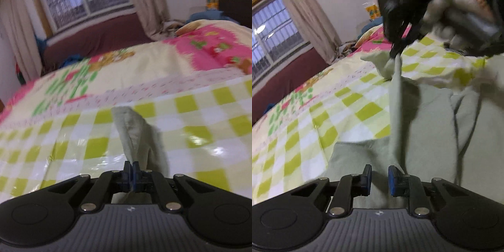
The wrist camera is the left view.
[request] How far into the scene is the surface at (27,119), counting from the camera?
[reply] Approximately 21.1 inches.
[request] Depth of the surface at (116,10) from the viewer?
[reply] Approximately 61.6 inches.
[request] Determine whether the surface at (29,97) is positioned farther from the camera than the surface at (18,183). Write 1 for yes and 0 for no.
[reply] 1
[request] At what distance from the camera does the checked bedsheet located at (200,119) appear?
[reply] Approximately 11.5 inches.
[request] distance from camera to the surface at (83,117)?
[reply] Approximately 16.0 inches.
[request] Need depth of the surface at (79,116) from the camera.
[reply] Approximately 16.6 inches.
